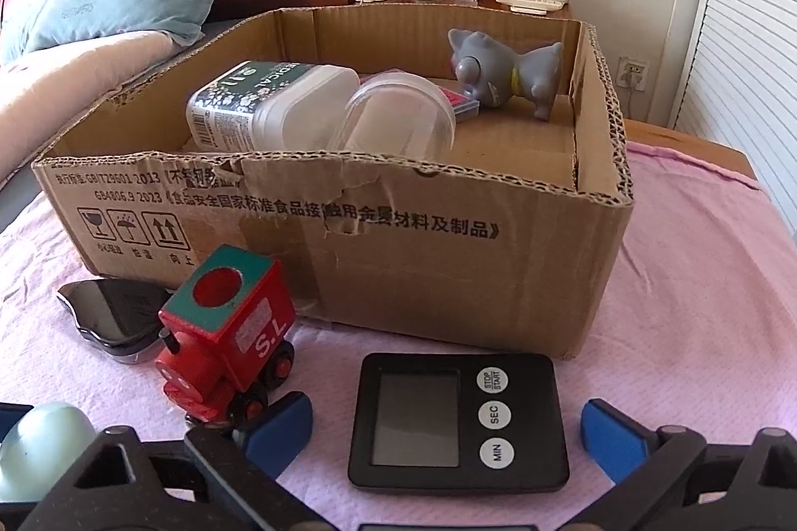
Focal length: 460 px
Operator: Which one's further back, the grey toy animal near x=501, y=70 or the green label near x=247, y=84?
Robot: the grey toy animal
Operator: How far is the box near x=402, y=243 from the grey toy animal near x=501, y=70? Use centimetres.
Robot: about 17.7 centimetres
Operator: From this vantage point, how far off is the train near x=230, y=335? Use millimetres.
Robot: about 124 millimetres
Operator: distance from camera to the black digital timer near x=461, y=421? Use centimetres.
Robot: about 14.7 centimetres
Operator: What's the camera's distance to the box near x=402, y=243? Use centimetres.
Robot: about 13.8 centimetres
